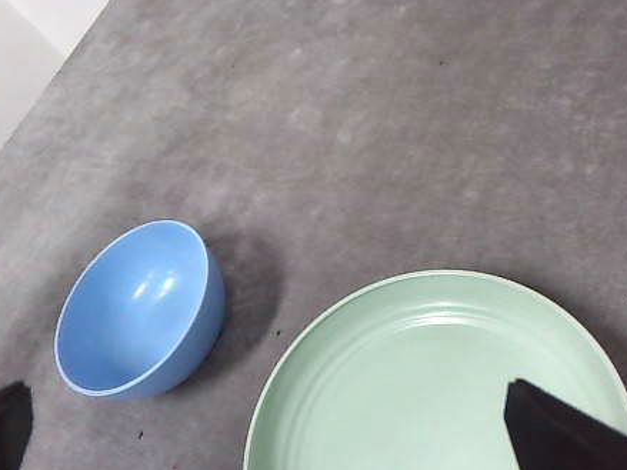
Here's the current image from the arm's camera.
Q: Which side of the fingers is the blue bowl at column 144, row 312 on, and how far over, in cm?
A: Left: 9.7 cm
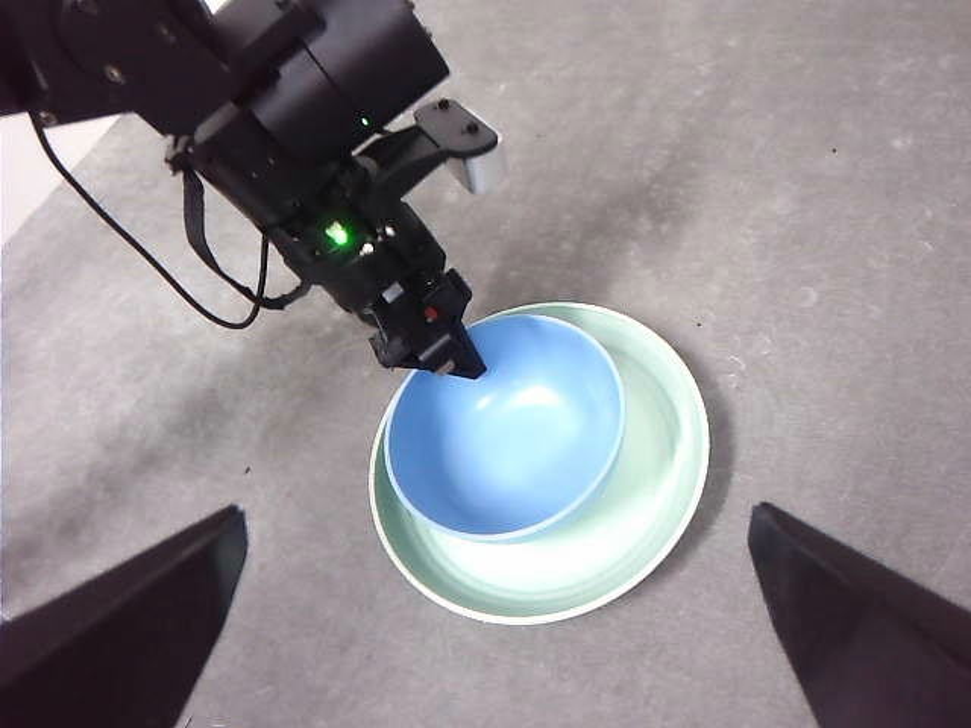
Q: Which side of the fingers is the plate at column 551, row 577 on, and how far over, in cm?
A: Right: 2.9 cm
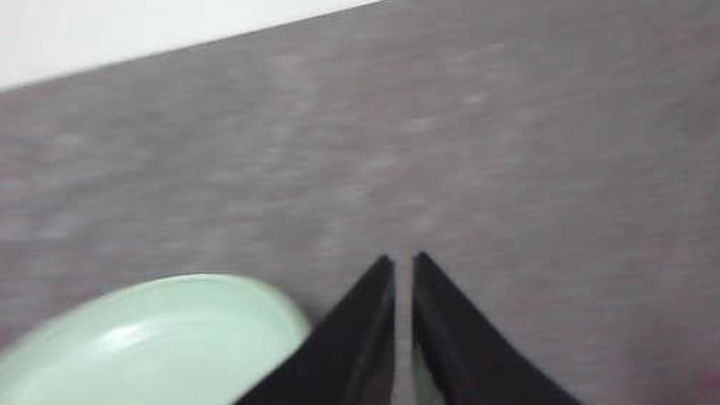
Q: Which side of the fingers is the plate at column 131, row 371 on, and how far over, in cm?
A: Left: 13.3 cm
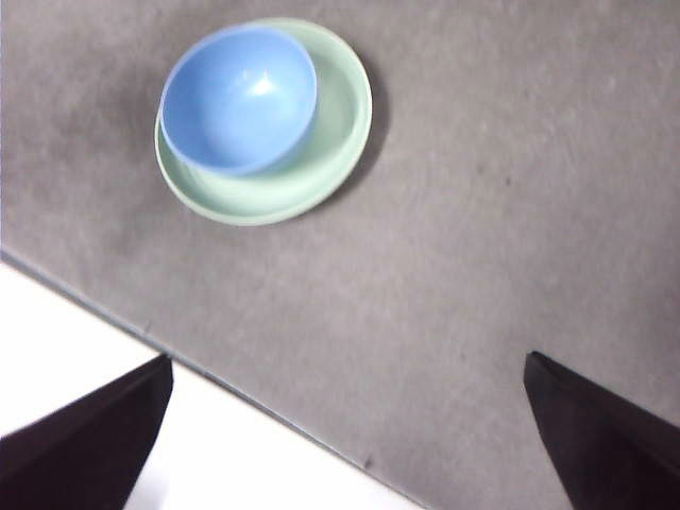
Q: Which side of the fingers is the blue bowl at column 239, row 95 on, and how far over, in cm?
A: Left: 9.9 cm
